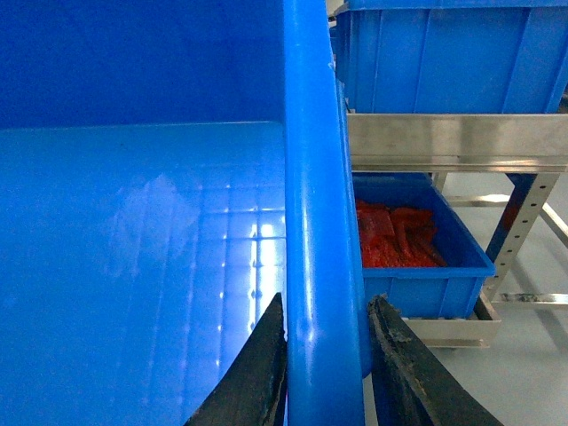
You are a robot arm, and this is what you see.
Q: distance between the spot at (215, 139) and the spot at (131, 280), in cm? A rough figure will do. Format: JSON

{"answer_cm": 13}

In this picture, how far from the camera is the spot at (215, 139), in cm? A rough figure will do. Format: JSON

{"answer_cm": 29}

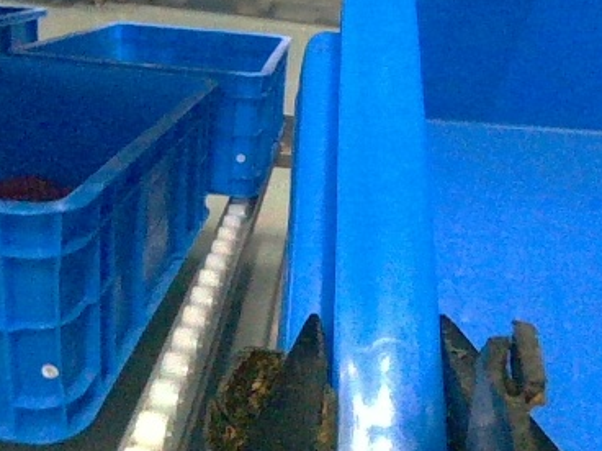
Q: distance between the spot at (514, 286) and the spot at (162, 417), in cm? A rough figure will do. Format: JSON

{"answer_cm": 30}

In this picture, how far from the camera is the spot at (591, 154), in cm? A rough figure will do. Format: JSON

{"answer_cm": 31}

